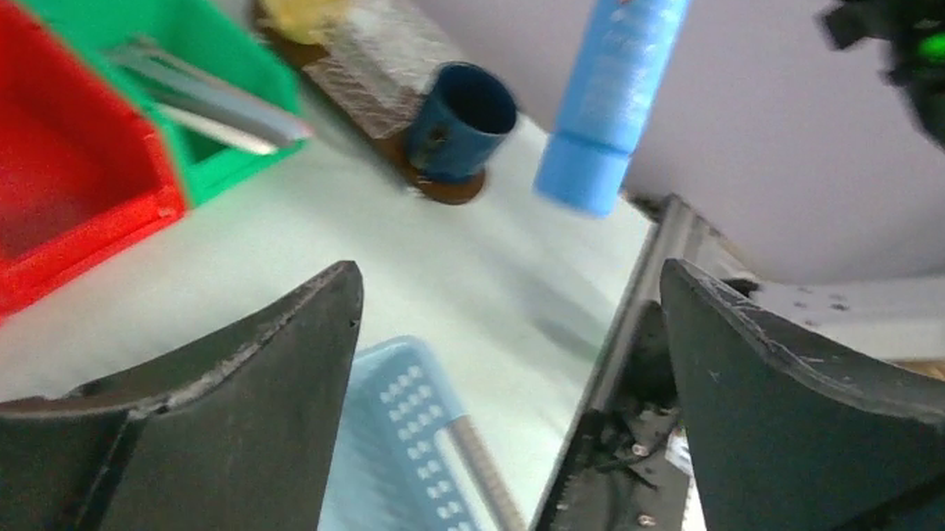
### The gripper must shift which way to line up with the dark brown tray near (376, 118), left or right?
I'd say left.

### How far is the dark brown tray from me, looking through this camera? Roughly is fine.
Depth: 22 inches.

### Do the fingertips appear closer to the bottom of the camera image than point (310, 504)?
No.

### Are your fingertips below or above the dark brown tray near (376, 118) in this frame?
The fingertips appear below the dark brown tray near (376, 118) in the frame.

